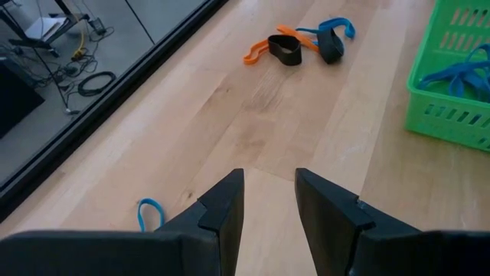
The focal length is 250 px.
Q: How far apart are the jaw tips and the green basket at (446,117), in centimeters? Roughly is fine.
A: 17 cm
